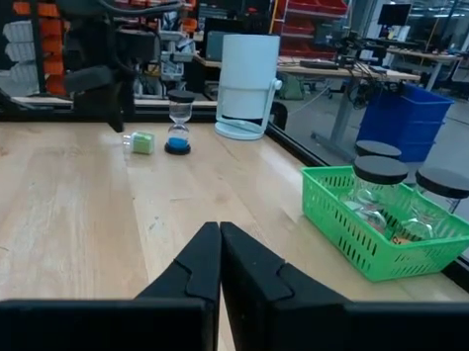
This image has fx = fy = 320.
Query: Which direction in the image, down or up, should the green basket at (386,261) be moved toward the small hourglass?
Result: Up
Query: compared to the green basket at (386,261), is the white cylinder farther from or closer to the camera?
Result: Farther
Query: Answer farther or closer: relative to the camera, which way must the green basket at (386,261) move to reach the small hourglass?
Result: Farther
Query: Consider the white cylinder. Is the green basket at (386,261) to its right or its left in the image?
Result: Right
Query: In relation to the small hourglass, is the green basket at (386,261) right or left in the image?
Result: Right
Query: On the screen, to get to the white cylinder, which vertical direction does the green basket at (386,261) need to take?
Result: Up
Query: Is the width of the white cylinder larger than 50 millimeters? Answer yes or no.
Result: Yes
